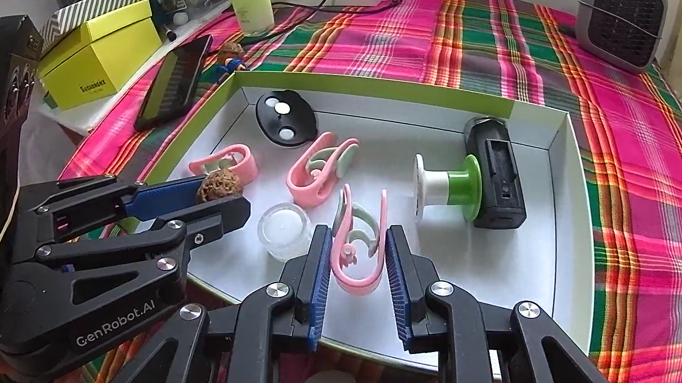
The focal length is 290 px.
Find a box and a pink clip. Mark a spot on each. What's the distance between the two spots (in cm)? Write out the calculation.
Box: at (126, 32), depth ≈ 31.9 cm
Pink clip: at (311, 178), depth ≈ 16.2 cm
Offset across the image ≈ 40.4 cm
Depth offset = 31.9 - 16.2 = 15.7 cm
Straight-line distance = sqrt(offset across the image^2 + depth offset^2) = sqrt(40.4^2 + 15.7^2) = 43.3 cm
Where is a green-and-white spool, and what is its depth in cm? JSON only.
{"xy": [460, 187], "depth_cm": 13.1}
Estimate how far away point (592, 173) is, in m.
0.150
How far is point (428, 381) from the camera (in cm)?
9.8
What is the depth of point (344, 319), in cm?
12.1
